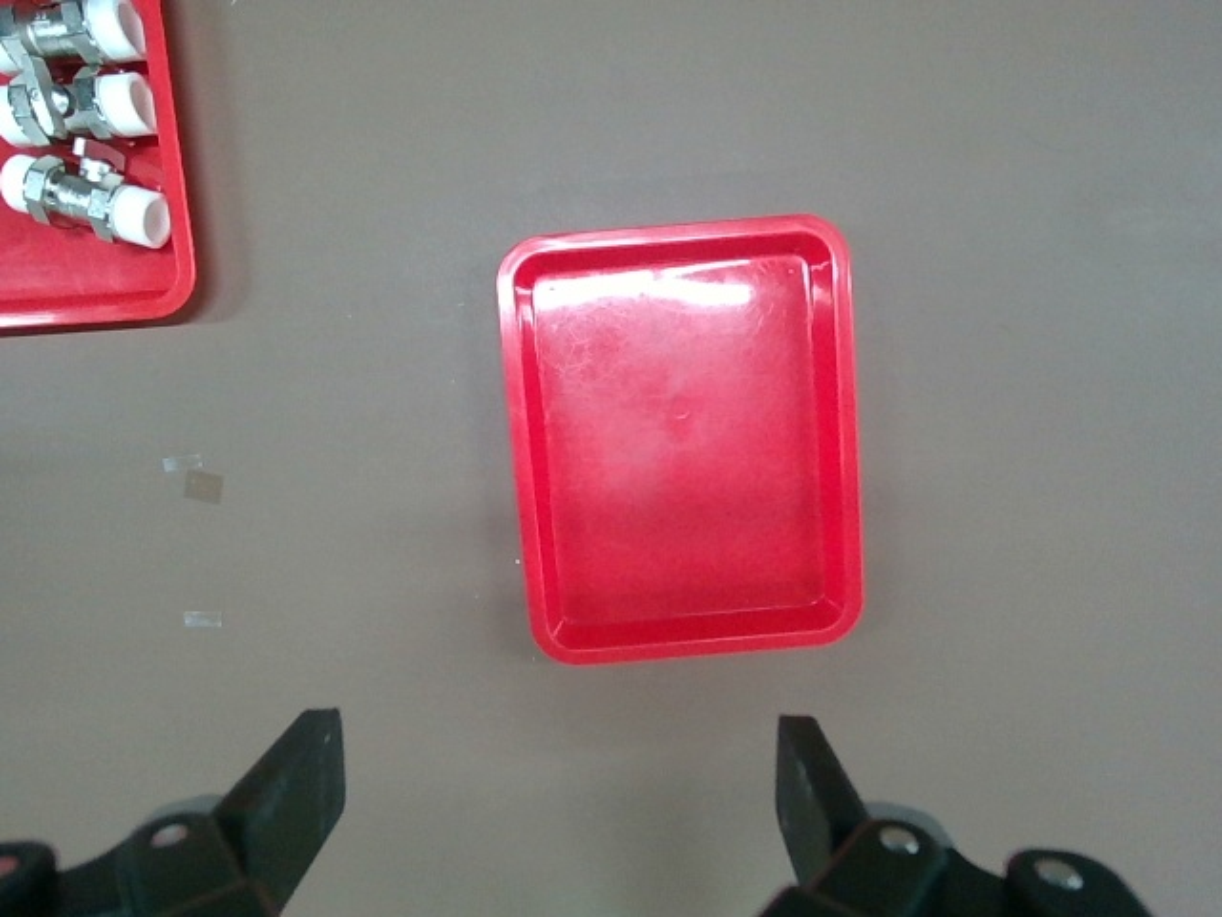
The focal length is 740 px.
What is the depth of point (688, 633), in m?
0.591
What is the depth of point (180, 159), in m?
0.533
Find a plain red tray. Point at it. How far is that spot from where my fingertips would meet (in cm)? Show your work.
Where the fingertips would meet: pixel (567, 730), depth ≈ 16.4 cm
Plain red tray: pixel (680, 354), depth ≈ 58.2 cm
Forward = object depth - fingertip depth = 58.2 - 16.4 = 41.8 cm
Right of the fingertips ≈ 6.2 cm
Down from the fingertips ≈ -14.4 cm
Straight-line distance = √(forward² + right² + down²) = √(41.8² + 6.2² + (-14.4)²) = 44.6 cm
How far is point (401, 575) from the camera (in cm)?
60.7
